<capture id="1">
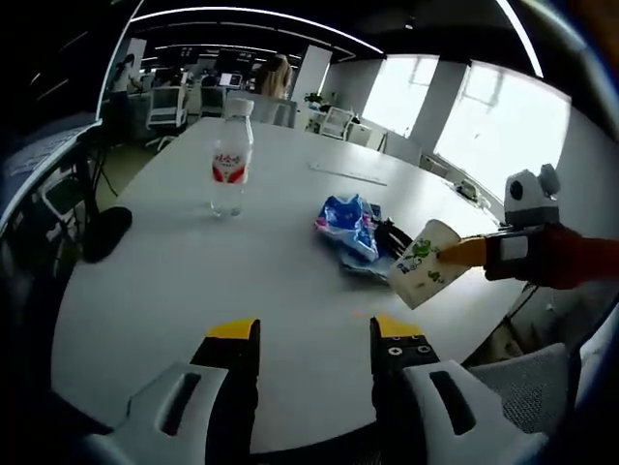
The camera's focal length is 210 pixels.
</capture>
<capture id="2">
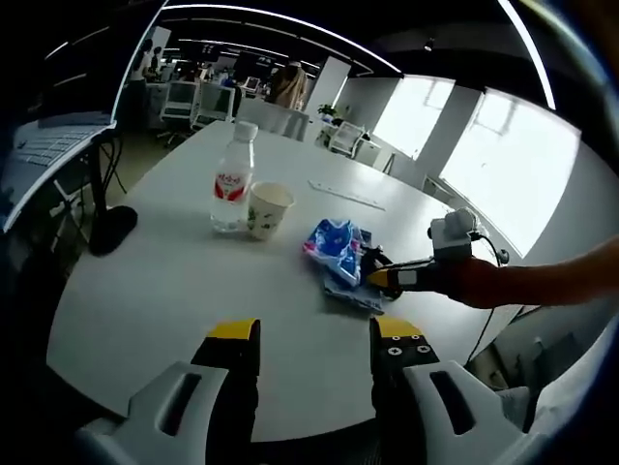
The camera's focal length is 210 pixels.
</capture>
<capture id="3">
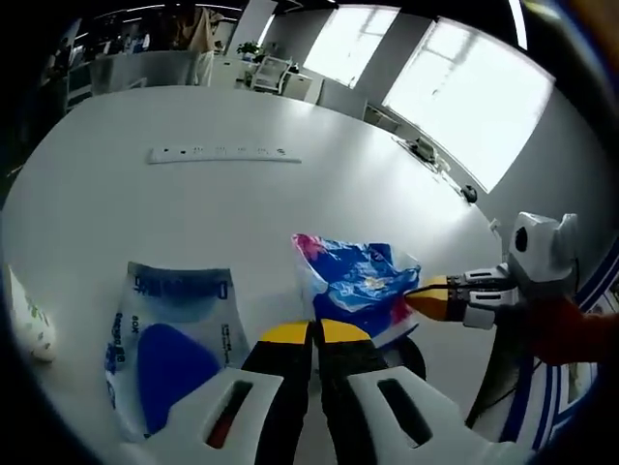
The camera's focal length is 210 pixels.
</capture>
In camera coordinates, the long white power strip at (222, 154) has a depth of 306 mm.
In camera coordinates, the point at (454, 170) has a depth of 1816 mm.
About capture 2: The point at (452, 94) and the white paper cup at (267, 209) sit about 3694 mm from each other.
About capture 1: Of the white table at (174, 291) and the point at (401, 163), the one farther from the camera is the point at (401, 163).
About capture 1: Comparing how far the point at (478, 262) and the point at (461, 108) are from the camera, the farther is the point at (461, 108).
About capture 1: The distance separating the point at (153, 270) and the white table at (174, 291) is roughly 42 mm.
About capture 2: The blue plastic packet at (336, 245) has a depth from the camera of 361 mm.
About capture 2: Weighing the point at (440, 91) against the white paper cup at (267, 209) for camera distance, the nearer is the white paper cup at (267, 209).
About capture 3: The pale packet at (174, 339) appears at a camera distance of 111 mm.
